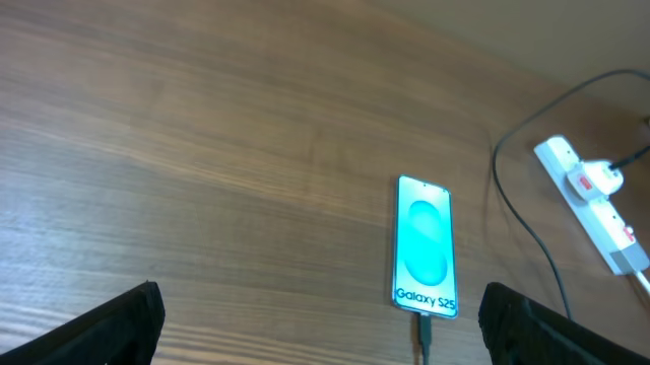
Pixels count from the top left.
Left or right of the claw is the phone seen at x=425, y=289?

Right

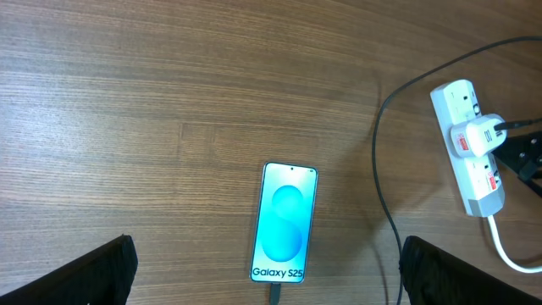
Left or right of the claw is the phone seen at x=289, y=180?

Right

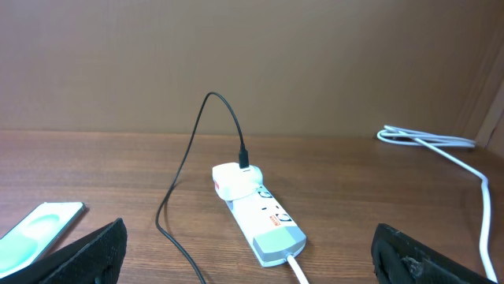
Left or right of the claw is the phone?

Left

